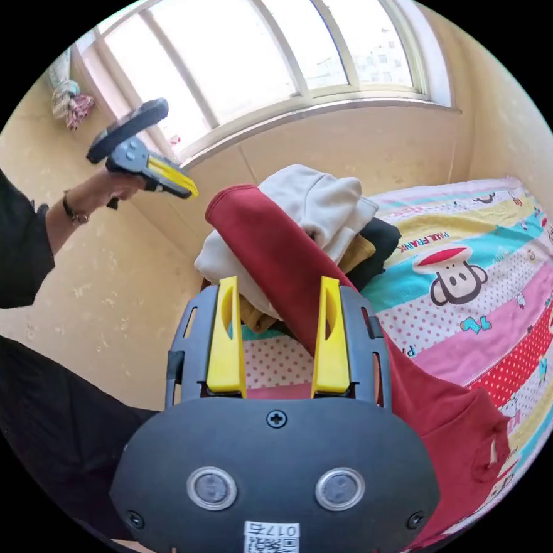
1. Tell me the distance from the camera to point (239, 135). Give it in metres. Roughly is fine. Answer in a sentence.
It's roughly 0.59 metres from the lens.
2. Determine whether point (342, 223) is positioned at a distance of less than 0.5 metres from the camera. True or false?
true
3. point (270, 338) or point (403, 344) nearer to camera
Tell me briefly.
point (403, 344)
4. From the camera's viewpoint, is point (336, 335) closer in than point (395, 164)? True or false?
true
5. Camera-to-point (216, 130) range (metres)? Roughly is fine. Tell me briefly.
About 0.65 metres.
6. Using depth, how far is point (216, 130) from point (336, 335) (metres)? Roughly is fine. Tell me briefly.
About 0.98 metres apart.
